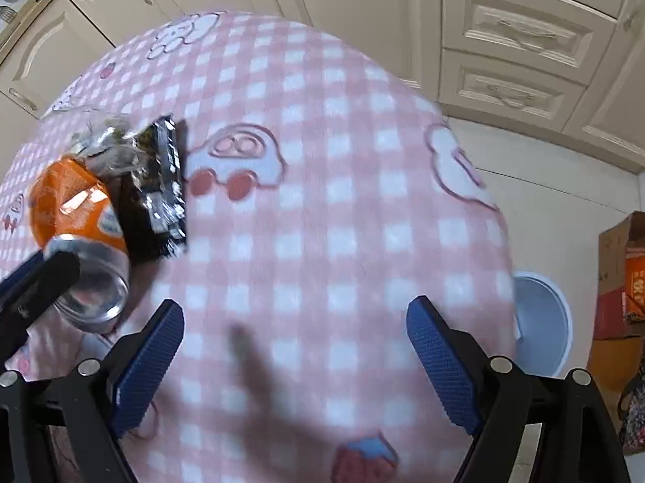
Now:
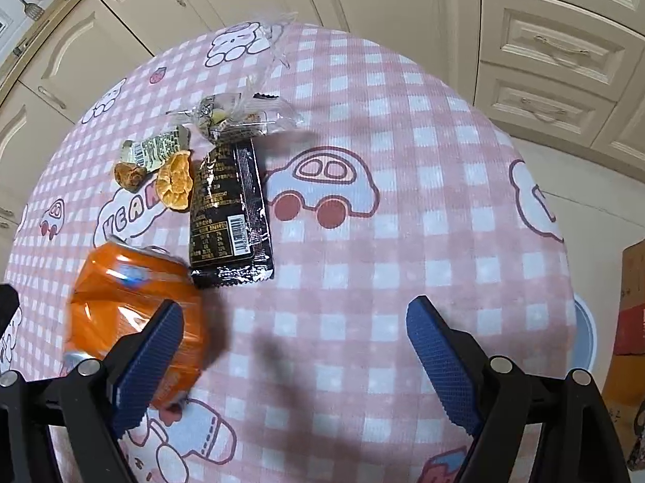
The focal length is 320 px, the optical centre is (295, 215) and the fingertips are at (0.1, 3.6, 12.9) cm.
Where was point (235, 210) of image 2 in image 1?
[153, 188]
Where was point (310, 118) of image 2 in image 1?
[230, 98]
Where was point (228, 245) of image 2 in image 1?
[147, 222]
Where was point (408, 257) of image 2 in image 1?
[312, 226]
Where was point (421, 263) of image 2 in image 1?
[325, 232]
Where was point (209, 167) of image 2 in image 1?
[134, 151]
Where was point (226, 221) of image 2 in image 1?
[145, 200]
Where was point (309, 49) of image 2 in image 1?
[238, 34]
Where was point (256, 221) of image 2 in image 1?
[171, 198]
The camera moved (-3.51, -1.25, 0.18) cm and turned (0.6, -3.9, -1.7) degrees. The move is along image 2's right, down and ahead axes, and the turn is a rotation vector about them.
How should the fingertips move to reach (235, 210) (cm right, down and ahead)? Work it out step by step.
Same point in image 1: (153, 188)
Lens distortion: too large to triangulate
Estimated depth ~ 17.2 cm
Right of the camera = (x - centre x) * depth / focal length = (235 - 295) * 17.2 / 320 = -3.2 cm
Down from the camera = (y - centre y) * depth / focal length = (210 - 215) * 17.2 / 320 = -0.3 cm
Offset = (right, down, depth) - fingertips = (-3.2, -0.3, 17.2) - (0.1, 3.6, 12.9) = (-3.3, -3.9, 4.3) cm
Is that point where the fingertips would close? no
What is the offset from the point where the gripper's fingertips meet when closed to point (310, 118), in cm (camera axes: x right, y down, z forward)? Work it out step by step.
Same point in image 1: (230, 98)
Lens distortion: too large to triangulate
Estimated depth ~ 18.9 cm
Right of the camera ~ 0.9 cm
Down from the camera ~ -5.9 cm
Offset = (right, down, depth) - fingertips = (0.9, -5.9, 18.9) - (0.1, 3.6, 12.9) = (0.8, -9.5, 6.0) cm
Is that point where the fingertips would close? no
